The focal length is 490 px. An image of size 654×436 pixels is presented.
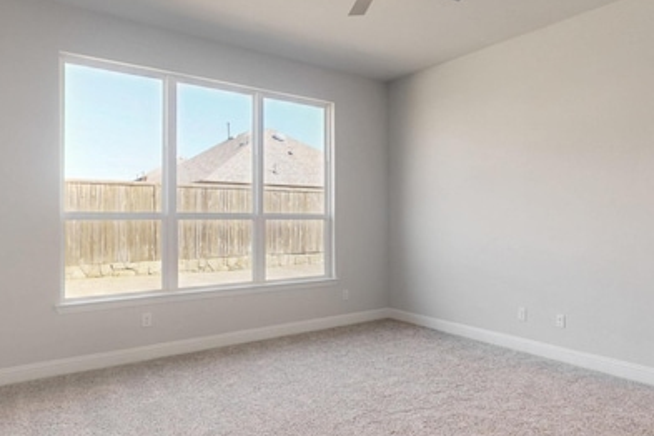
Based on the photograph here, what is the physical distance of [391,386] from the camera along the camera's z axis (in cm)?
345

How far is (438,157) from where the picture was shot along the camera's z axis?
17.0 ft

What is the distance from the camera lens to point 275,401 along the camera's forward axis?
124 inches

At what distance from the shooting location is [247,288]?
15.3ft

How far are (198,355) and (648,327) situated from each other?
11.4 ft

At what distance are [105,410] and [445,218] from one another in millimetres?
3568

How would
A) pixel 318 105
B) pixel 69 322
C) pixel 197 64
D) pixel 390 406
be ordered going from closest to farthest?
pixel 390 406
pixel 69 322
pixel 197 64
pixel 318 105

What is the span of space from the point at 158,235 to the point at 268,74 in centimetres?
192

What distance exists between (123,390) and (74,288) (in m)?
0.98

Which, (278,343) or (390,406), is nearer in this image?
(390,406)

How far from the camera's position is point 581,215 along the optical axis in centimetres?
402

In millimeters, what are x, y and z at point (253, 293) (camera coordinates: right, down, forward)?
(-718, 732, 4694)

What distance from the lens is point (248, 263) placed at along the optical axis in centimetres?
479

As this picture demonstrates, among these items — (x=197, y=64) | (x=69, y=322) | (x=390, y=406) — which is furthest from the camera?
(x=197, y=64)

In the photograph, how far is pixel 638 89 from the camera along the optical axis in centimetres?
366

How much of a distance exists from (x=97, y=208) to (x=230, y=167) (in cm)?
129

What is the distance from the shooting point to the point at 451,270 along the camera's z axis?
5038 millimetres

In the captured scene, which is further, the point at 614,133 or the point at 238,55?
the point at 238,55

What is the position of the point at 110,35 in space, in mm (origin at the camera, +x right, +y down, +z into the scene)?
(-1753, -1471, 3864)

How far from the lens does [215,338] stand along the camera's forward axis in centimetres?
440

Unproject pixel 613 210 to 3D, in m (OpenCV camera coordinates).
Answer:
(2.18, -0.06, 3.82)

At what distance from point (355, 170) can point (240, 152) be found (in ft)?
4.57

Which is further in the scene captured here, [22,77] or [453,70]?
[453,70]
